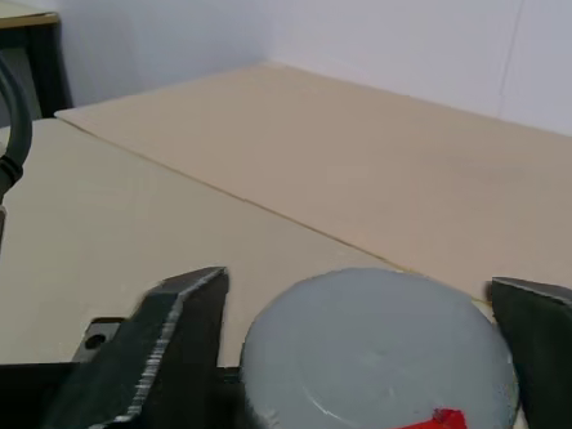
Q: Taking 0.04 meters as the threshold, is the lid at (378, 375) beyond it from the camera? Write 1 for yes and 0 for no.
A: 1
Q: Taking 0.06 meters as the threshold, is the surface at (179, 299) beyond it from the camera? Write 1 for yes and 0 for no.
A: 1
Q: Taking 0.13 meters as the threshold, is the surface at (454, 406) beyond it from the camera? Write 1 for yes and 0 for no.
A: 0
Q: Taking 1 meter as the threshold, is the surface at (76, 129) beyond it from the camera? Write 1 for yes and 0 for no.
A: 0
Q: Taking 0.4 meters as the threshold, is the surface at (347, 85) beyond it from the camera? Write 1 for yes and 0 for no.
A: 1
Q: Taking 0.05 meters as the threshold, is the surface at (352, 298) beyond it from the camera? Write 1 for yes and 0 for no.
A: 1
